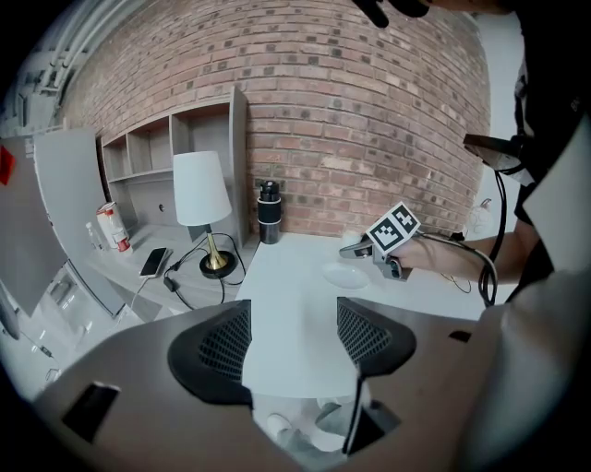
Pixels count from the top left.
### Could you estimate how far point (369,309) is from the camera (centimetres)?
Around 7 cm

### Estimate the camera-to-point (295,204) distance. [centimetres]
Around 61 cm

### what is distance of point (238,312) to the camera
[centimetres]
Around 8 cm

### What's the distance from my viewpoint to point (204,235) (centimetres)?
Around 63 cm

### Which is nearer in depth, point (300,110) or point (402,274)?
Point (402,274)

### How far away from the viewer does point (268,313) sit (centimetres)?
Around 33 cm

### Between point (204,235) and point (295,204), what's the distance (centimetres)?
Around 47 cm

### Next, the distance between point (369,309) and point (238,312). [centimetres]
Around 8 cm

